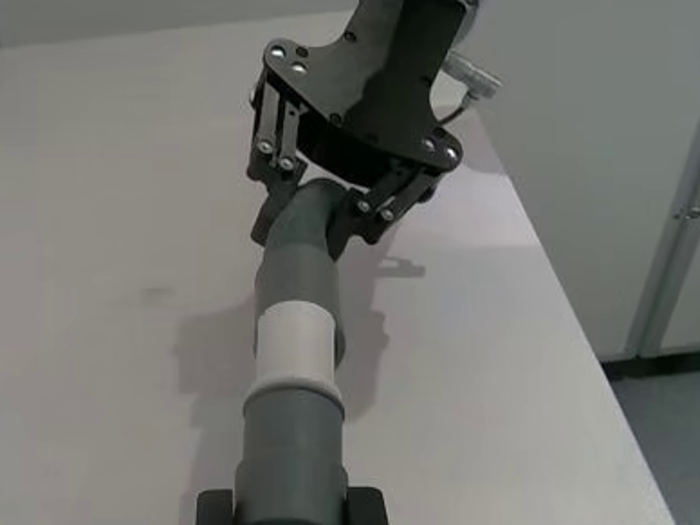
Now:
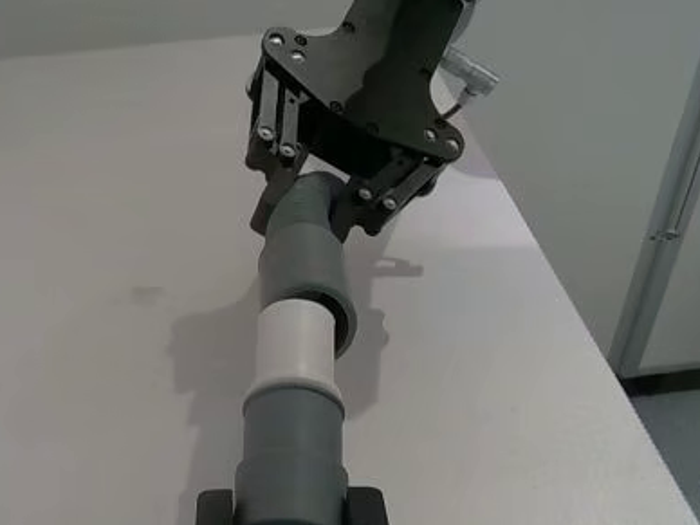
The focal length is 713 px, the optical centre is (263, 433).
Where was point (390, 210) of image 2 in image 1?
[388, 221]
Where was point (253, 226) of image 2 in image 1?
[253, 237]
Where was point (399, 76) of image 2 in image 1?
[399, 85]
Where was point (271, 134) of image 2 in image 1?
[270, 147]
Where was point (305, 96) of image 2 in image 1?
[305, 108]
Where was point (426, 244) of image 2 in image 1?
[431, 243]
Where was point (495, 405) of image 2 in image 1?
[489, 409]
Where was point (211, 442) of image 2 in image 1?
[214, 445]
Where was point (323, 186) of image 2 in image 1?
[322, 198]
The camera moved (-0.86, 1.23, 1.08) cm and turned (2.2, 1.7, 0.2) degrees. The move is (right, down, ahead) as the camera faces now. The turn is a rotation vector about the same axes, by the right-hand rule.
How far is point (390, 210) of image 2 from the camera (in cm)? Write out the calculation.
Match in image 1: (388, 221)
Lens distortion: small
With the camera's turn undone = (388, 221) rotated by (-2.2, -1.7, -0.2) degrees = (364, 251)
Shift in y = 251 - 210 = 41 px
Pixels from centre = 251 - 433 = -182 px
Depth = (focal length × move down - pixels from centre × move ahead) / shift = (713 × 1.23 - (-182) × 1.08) / 41 = (876.99 - (-196.56)) / 41 = 1073.55 / 41 = 26.2 cm
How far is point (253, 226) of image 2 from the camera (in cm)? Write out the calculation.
Match in image 1: (253, 237)
Lens distortion: small
With the camera's turn undone = (253, 237) rotated by (-2.2, -1.7, -0.2) degrees = (231, 266)
Shift in y = 266 - 226 = 40 px
Pixels from centre = 266 - 433 = -167 px
Depth = (focal length × move down - pixels from centre × move ahead) / shift = (713 × 1.23 - (-167) × 1.08) / 40 = (876.99 - (-180.36)) / 40 = 1057.35 / 40 = 26.4 cm
